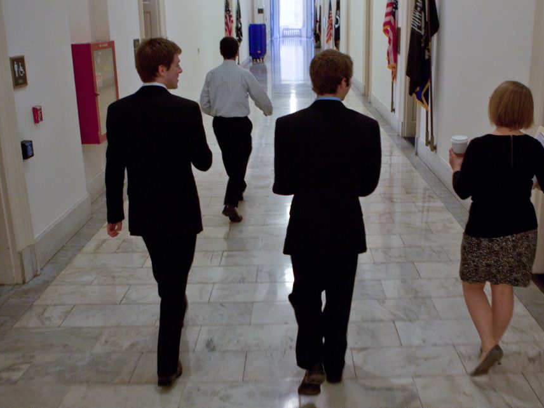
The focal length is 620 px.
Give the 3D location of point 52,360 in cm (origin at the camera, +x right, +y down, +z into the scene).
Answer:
(-116, 83, 338)

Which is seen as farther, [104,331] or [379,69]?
[379,69]

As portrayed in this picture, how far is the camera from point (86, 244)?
16.8 ft

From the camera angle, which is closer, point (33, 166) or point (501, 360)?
point (501, 360)

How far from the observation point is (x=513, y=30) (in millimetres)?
4502

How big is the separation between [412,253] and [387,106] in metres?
6.13

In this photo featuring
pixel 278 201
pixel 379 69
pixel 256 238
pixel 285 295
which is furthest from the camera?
pixel 379 69

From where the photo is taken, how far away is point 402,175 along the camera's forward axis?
6941mm

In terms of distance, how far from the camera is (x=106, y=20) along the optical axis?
6.41 metres

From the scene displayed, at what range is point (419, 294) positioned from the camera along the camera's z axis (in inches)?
157

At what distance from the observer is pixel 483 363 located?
296 centimetres

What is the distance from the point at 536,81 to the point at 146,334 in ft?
9.45

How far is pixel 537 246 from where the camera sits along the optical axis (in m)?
4.14

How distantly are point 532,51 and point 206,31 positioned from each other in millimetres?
9673

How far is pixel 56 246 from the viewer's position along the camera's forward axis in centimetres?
492

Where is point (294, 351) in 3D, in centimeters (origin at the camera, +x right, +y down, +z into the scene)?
(12, 80, 334)

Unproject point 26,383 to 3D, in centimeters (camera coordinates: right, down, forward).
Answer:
(-121, 89, 317)

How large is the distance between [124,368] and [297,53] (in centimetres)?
2241

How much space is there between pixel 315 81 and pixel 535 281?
97.4 inches

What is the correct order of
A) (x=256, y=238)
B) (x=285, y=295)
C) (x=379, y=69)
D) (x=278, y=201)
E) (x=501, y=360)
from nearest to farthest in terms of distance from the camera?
(x=501, y=360) → (x=285, y=295) → (x=256, y=238) → (x=278, y=201) → (x=379, y=69)

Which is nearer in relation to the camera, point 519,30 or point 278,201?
point 519,30

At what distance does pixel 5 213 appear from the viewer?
13.8ft

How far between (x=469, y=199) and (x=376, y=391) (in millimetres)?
3021
